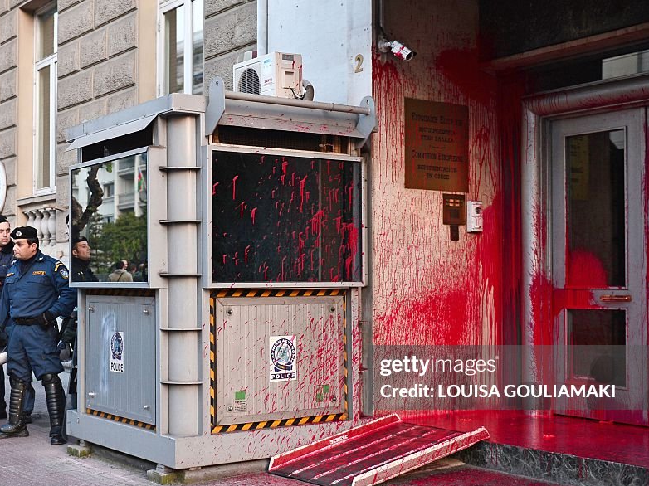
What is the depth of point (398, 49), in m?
7.789
